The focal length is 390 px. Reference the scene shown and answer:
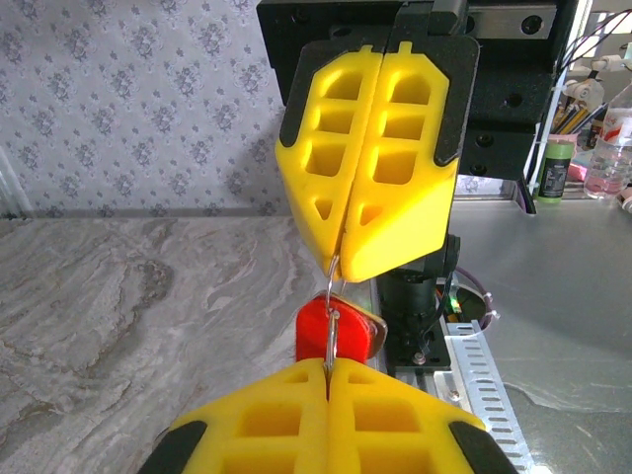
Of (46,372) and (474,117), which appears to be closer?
(474,117)

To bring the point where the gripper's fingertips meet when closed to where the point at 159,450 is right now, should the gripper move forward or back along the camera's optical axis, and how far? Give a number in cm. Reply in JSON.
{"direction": "back", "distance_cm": 3.6}

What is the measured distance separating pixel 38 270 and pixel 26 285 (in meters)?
0.039

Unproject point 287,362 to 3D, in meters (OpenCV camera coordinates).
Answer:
(-0.037, 0.141, 0.437)

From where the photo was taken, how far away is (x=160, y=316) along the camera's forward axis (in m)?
0.506

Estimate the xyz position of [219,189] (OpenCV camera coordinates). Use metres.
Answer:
(-0.205, -0.098, 0.784)

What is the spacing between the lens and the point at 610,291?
0.513 meters

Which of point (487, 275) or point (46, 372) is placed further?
point (487, 275)

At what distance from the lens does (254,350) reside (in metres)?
0.454

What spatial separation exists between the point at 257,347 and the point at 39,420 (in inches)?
8.97

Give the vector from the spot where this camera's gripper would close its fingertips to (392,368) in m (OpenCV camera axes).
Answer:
(0.077, 0.107, 0.327)

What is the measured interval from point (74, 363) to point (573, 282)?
2.120 feet

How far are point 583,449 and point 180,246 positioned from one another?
0.585 metres

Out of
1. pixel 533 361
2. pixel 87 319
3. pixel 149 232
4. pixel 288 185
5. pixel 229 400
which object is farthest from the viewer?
pixel 149 232

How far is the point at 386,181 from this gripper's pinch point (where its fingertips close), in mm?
55

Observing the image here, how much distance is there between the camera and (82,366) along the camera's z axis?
0.441 m

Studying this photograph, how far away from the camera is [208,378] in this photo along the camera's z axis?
1.385 feet

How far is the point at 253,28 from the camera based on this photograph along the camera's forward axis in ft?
2.050

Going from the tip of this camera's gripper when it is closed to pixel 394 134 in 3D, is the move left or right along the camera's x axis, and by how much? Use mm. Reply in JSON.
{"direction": "right", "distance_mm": 19}

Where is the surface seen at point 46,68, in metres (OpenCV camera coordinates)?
(-0.481, -0.296, 0.672)

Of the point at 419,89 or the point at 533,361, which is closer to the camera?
the point at 419,89

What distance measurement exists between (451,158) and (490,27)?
0.203 feet

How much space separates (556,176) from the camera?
2.251 feet

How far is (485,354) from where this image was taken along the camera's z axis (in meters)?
0.437

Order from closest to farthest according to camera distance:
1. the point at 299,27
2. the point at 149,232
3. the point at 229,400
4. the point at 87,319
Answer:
the point at 229,400 < the point at 299,27 < the point at 87,319 < the point at 149,232

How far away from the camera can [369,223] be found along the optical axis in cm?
9.8

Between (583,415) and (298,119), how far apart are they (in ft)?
1.378
